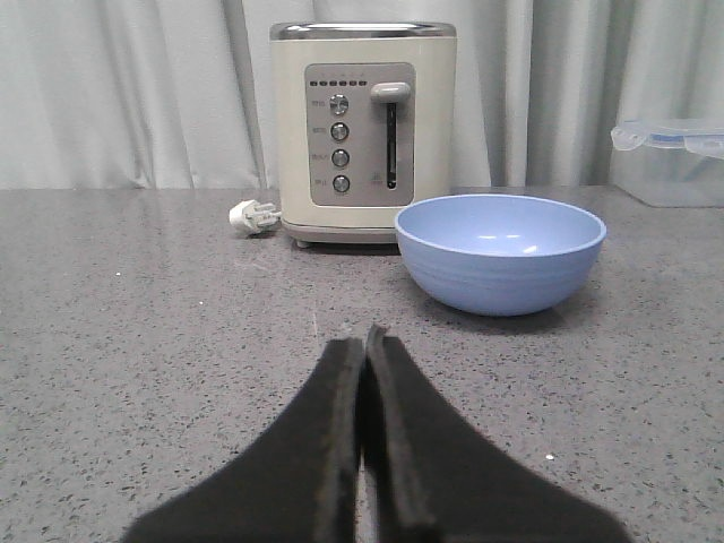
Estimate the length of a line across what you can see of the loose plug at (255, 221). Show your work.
True size ≈ 3.1 cm
Edge pixels: (255, 200), (255, 233)
Size in the image = 233 - 200 = 33 px
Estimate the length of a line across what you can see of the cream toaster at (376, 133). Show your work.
True size ≈ 13.7 cm
Edge pixels: (277, 134), (451, 133)
Size in the image = √((451 - 277)² + (134 - 133)²) = 174 px
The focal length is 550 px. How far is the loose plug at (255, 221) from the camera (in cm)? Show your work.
Distance from the camera = focal length · true size / size in the image = 550 · 3.1 / 33 = 51.7 cm
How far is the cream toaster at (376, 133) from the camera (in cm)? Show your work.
Distance from the camera = focal length · true size / size in the image = 550 · 13.7 / 174 = 43.3 cm
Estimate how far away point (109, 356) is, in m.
0.317
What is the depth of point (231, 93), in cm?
66.9
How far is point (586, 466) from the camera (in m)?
0.227
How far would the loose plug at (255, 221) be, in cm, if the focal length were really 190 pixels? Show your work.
Distance from the camera = focal length · true size / size in the image = 190 · 3.1 / 33 = 17.8 cm
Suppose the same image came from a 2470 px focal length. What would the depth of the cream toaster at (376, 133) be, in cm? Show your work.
Distance from the camera = focal length · true size / size in the image = 2470 · 13.7 / 174 = 194.5 cm
